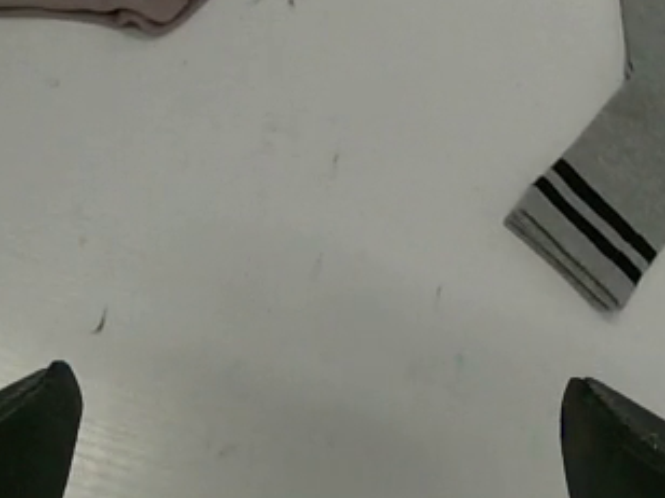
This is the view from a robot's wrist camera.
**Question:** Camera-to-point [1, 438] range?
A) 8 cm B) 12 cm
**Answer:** B

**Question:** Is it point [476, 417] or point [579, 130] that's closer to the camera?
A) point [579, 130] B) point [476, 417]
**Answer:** B

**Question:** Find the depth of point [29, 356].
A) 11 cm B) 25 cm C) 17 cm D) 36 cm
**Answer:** D

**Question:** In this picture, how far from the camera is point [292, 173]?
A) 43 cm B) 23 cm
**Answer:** A

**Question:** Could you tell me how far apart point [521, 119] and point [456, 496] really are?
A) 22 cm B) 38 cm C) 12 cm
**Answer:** A

